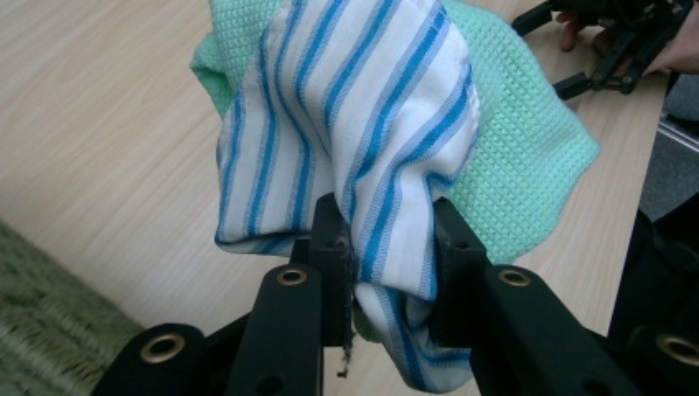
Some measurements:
<question>From where this photo was taken, how far away is the point at (x=51, y=27)? A rough figure will do.</question>
<answer>320 millimeters</answer>
<question>checking depth order, the point at (x=51, y=157) or the point at (x=652, y=122) nearer the camera?</question>
<answer>The point at (x=51, y=157)</answer>
<question>Hey, which is nearer the camera, the point at (x=162, y=60) or the point at (x=307, y=91)?</question>
<answer>The point at (x=307, y=91)</answer>
<question>Please tell me the depth of the point at (x=262, y=61) as seen from the camera. A rough figure will do.</question>
<answer>95 millimeters</answer>
